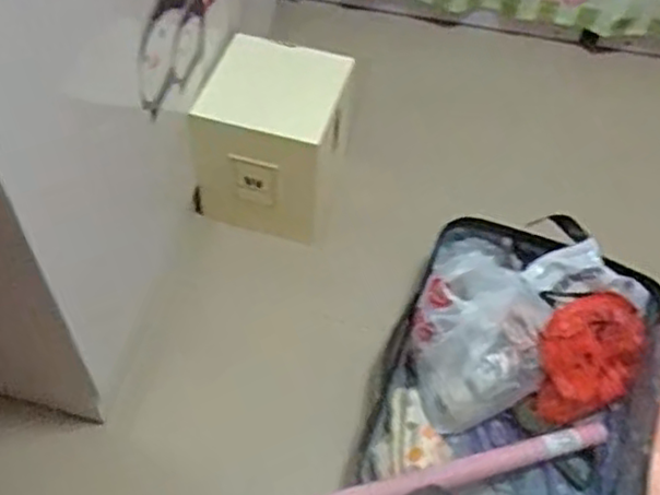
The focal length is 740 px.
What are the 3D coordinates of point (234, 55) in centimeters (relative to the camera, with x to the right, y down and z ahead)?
(-19.5, -39.1, 146.7)

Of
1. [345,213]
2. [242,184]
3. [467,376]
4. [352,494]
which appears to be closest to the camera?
[352,494]

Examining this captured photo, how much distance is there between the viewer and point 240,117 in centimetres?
136.1

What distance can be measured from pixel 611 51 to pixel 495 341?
102.5 cm

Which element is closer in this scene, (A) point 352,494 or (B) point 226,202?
(A) point 352,494

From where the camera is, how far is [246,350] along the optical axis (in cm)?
158.6

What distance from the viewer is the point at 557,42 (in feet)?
6.48

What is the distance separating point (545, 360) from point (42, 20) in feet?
3.57

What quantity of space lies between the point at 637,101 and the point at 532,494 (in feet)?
3.79

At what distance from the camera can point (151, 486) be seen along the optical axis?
1492mm

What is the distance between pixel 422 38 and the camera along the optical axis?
2.08m

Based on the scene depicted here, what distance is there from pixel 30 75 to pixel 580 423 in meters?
1.18

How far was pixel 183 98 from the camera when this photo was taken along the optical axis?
1.30 meters

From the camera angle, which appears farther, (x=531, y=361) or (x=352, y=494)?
(x=531, y=361)

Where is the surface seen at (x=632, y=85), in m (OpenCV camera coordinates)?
(0.785, -0.424, 1.962)

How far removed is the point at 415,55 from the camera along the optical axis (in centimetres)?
211.6

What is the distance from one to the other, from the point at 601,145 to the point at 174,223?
1203 mm

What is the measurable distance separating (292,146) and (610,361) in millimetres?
678

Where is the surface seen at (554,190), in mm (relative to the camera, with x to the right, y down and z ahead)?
(632, -163, 2132)

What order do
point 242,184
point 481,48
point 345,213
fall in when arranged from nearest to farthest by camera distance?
point 242,184
point 345,213
point 481,48

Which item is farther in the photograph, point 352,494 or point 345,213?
point 345,213

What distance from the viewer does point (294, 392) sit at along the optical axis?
1562 mm

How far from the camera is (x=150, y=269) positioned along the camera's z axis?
1.58m
